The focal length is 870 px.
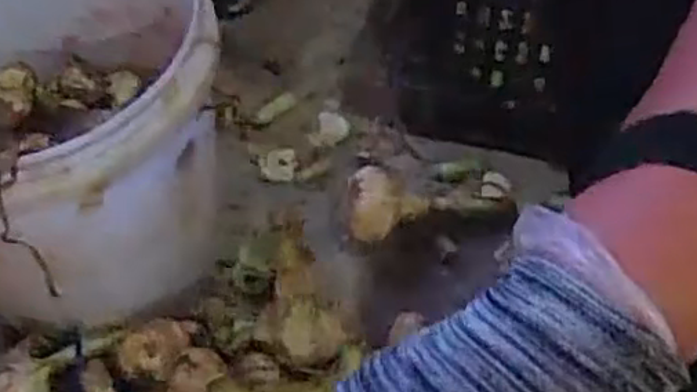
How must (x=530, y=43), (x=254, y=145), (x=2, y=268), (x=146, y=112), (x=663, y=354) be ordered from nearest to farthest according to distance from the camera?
(x=663, y=354) < (x=146, y=112) < (x=2, y=268) < (x=530, y=43) < (x=254, y=145)

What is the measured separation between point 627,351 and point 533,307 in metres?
0.028

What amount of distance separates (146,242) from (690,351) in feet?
1.459

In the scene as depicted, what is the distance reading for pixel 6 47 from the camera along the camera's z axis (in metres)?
0.756

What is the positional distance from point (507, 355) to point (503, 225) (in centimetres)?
53.9

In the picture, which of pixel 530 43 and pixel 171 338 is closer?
pixel 171 338

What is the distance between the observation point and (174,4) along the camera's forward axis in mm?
696

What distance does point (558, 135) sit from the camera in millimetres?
821

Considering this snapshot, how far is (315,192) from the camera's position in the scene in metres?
0.821

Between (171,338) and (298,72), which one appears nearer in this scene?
(171,338)

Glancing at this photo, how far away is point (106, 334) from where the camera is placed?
699mm

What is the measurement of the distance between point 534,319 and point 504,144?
0.592m

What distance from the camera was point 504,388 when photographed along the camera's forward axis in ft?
0.798

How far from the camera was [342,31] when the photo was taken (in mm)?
1003

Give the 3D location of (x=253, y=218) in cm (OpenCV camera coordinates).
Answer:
(-8.7, 2.1, 79.5)

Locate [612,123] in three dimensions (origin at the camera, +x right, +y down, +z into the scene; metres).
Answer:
(0.239, -0.066, 0.808)

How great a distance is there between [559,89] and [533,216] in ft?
1.739

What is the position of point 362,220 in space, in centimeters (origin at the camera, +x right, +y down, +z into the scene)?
(1.1, 2.0, 73.2)

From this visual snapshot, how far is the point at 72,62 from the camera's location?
75.9cm

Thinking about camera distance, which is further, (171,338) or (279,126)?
(279,126)

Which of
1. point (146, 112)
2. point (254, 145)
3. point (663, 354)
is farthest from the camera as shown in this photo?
point (254, 145)

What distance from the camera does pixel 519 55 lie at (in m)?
0.761

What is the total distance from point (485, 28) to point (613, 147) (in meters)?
0.177
